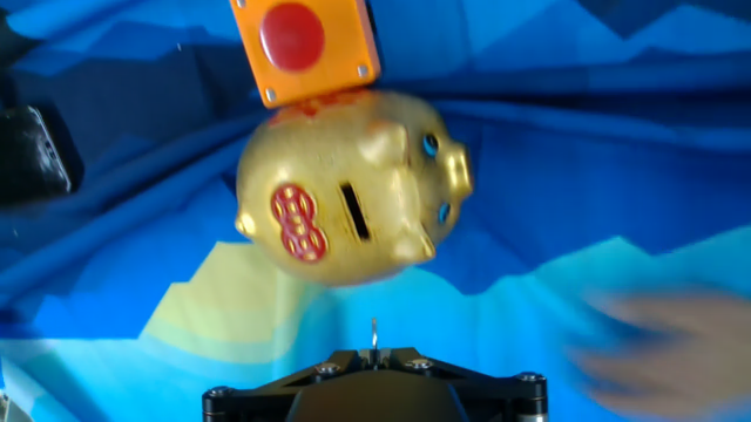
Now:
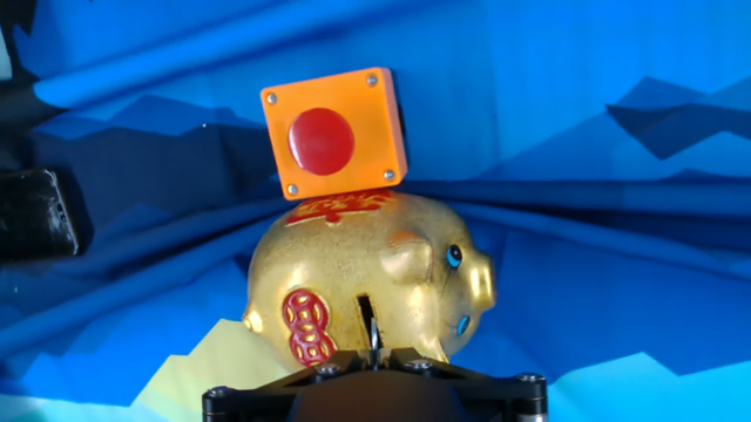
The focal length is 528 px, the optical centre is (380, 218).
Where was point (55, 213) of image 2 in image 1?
[44, 152]
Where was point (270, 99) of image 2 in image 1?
[239, 3]
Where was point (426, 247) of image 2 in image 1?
[401, 132]
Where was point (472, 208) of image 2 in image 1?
[447, 104]
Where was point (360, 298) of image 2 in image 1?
[343, 186]
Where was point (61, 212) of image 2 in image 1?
[50, 150]
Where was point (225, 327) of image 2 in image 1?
[223, 250]
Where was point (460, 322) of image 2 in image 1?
[441, 208]
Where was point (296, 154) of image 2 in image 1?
[268, 54]
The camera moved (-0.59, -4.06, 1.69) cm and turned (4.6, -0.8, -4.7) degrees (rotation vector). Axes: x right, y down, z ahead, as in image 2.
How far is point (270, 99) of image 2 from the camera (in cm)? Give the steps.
In image 1: (239, 3)
Lens distortion: small
With the camera's turn undone = (239, 3) rotated by (-4.6, 0.8, 4.7) degrees = (267, 41)
Disparity in y = 41 - 99 = -58 px
Pixels from centre = 41 - 218 = -177 px
Depth = (focal length × move down - pixels from centre × move ahead) / disparity = (528 × (-4.06) - (-177) × 1.69) / (-58) = (-2143.68 - (-299.13)) / (-58) = -1844.55 / (-58) = 31.8 cm
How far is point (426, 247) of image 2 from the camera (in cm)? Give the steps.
In image 1: (401, 132)
Lens distortion: small
With the camera's turn undone = (401, 132) rotated by (-4.6, 0.8, 4.7) degrees = (413, 177)
Disparity in y = 177 - 247 = -70 px
Pixels from centre = 177 - 218 = -41 px
Depth = (focal length × move down - pixels from centre × move ahead) / disparity = (528 × (-4.06) - (-41) × 1.69) / (-70) = (-2143.68 - (-69.29)) / (-70) = -2074.39 / (-70) = 29.6 cm
